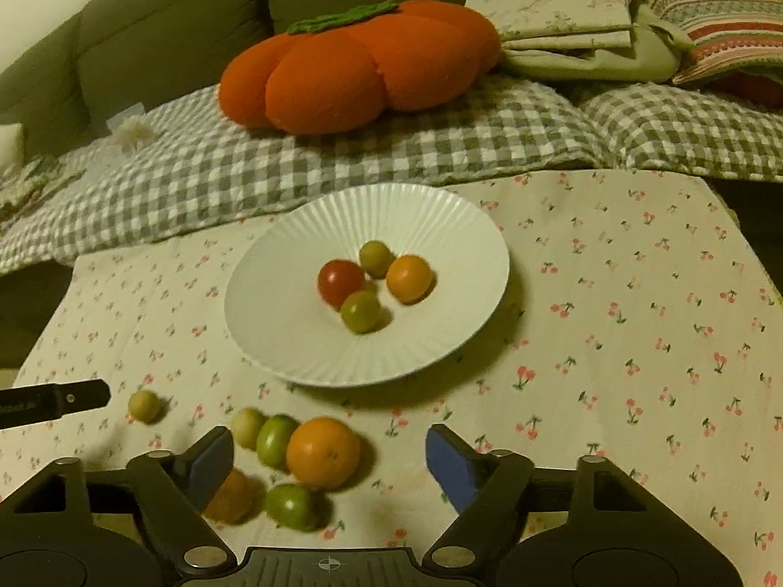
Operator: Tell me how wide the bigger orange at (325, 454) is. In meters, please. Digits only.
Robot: 0.041
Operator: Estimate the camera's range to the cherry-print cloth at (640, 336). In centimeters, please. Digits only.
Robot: 23.5
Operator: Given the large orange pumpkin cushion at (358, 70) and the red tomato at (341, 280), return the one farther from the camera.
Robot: large orange pumpkin cushion
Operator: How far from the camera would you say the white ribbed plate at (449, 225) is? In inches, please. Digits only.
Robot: 12.6
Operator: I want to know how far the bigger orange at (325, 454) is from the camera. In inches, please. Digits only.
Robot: 8.8
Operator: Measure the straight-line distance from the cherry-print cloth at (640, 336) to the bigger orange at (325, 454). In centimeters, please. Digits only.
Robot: 22.5
